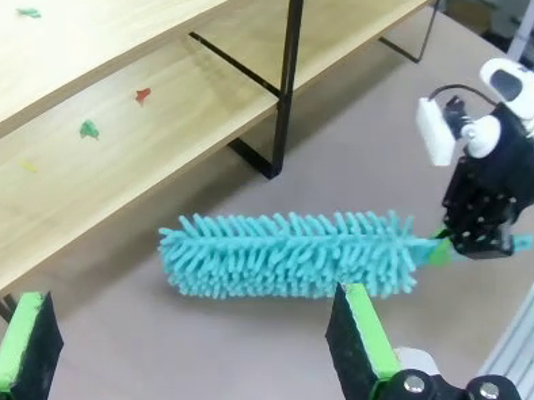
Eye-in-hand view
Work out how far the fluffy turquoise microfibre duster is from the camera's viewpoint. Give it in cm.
~49.1 cm
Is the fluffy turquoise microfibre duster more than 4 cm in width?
Yes
